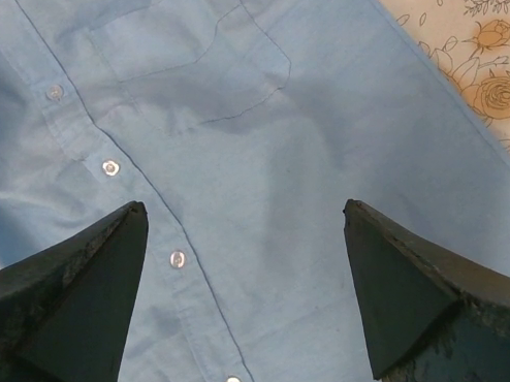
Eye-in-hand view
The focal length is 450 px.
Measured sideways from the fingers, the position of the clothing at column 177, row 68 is 0.052 m to the left.
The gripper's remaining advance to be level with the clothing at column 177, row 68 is 0.185 m.
